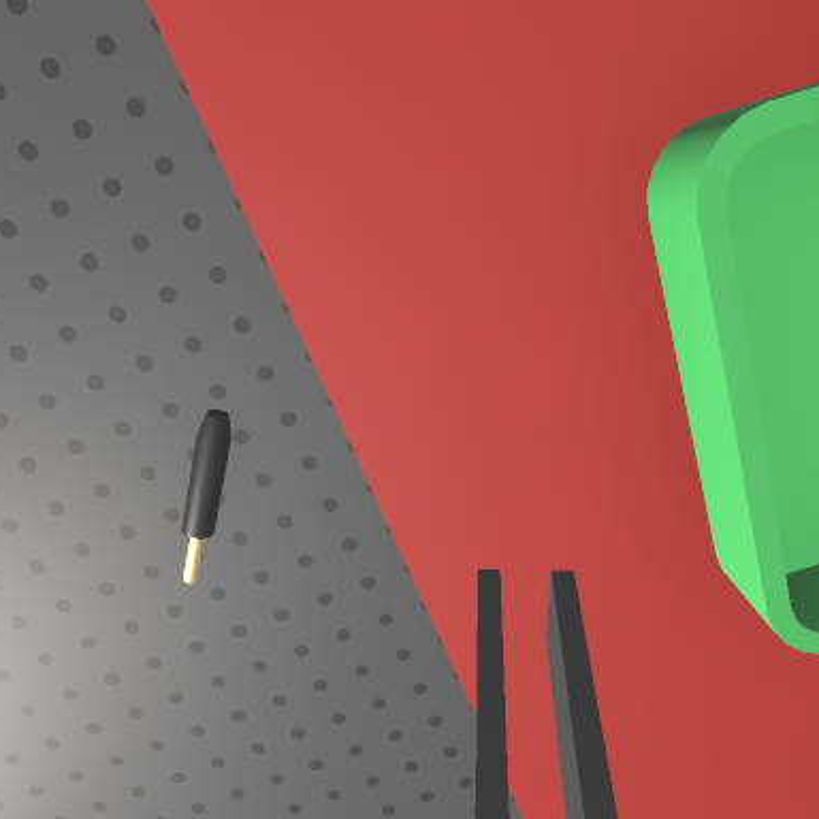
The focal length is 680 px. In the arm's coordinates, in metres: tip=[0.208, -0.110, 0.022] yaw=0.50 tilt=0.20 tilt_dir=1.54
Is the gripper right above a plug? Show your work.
Plug: at (205, 485)
Going straight down, the gripper lands at: (482, 459)
Offset right in the picture ≈ -0.084 m
Offset up in the picture ≈ -0.001 m
Picture right, in the arm's axes = (cos(yaw), sin(yaw)) = (cos(0.50), sin(0.50)) = (0.878, 0.479)
Picture up, in the arm's axes = (-sin(yaw), cos(yaw)) = (-0.479, 0.878)
Move = offset right × picture right + offset up × picture up = -0.084 × (0.878, 0.479) + (-0.001) × (-0.479, 0.878) = (-0.073, -0.041) m
New position = tip + move = (0.208, -0.110) + (-0.073, -0.041) = (0.135, -0.151) m
Distance to move = √((-0.073)² + (-0.041)²) = 0.084 m
Lined up (within 0.02 m)? 0.084 ≥ 0.02, so no
